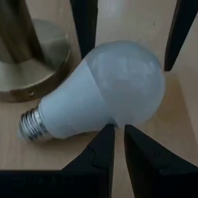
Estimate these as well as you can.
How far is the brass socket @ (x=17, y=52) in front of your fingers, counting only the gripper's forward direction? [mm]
The brass socket @ (x=17, y=52) is 61 mm ahead.
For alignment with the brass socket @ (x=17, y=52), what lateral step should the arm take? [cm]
That's 8.2 cm left.
